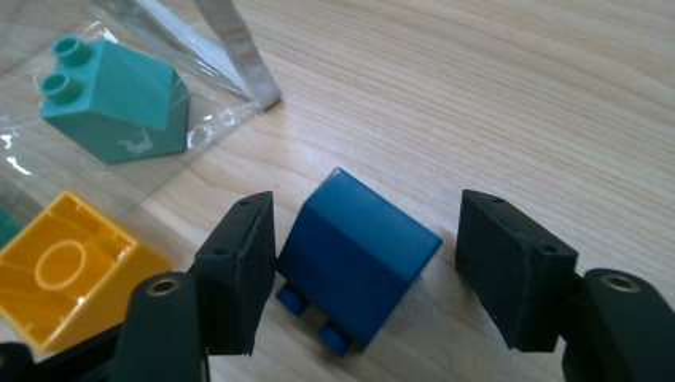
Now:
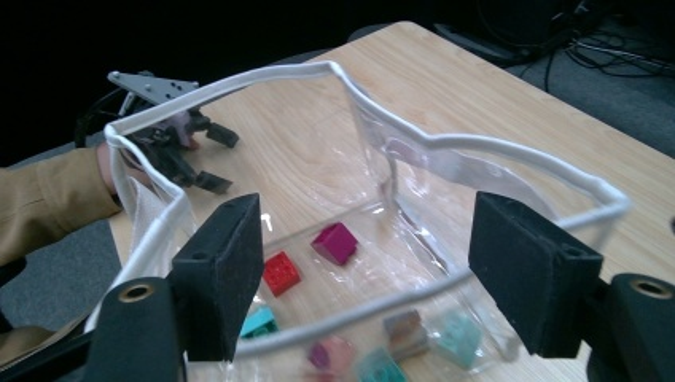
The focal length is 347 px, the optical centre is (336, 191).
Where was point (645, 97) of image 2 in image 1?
out of view
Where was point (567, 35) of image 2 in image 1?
out of view
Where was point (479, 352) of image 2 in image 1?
[208, 117]
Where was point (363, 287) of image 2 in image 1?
out of view
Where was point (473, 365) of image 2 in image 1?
[196, 144]
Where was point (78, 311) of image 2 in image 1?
out of view
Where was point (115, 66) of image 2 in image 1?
out of view
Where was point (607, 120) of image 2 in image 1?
out of view
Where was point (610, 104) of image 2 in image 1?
out of view
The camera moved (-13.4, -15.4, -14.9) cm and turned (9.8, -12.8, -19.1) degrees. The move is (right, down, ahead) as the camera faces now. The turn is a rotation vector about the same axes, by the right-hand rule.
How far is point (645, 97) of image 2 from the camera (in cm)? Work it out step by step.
Match in image 1: out of view, so can't triangulate
Depth by eye ~ 136.8 cm
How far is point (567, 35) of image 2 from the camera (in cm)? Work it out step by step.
Match in image 1: out of view, so can't triangulate
Depth by eye ~ 153.7 cm
